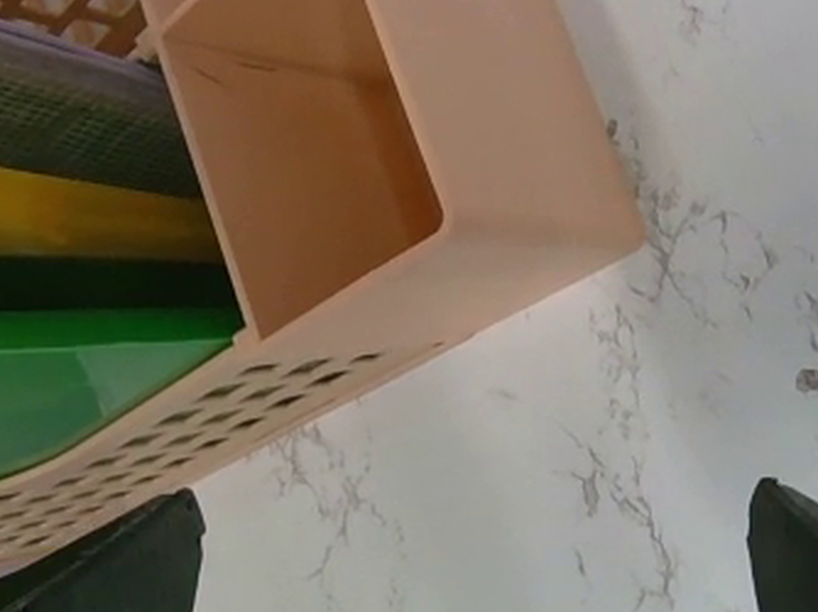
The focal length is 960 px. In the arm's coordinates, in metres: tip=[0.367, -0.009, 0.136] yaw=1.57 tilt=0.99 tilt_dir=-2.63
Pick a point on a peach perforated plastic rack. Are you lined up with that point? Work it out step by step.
Peach perforated plastic rack: at (395, 170)
Going straight down, the gripper lands at: (760, 439)
Gap right in the image ≈ -0.106 m
Gap up in the image ≈ 0.077 m
Image right, in the arm's axes = (cos(yaw), sin(yaw)) = (cos(1.57), sin(1.57)) = (0.001, 1.000)
Image up, in the arm's axes = (-sin(yaw), cos(yaw)) = (-1.000, 0.001)
Move = gap right * image right + gap up * image up = -0.106 * (0.001, 1.000) + 0.077 * (-1.000, 0.001) = (-0.077, -0.106) m
Goal = tip + move = (0.367, -0.009) + (-0.077, -0.106) = (0.290, -0.115) m
Distance to move = sqrt((-0.077)^2 + (-0.106)^2) = 0.131 m
Lined up (within 0.02 m)? 0.131 >= 0.02, so no
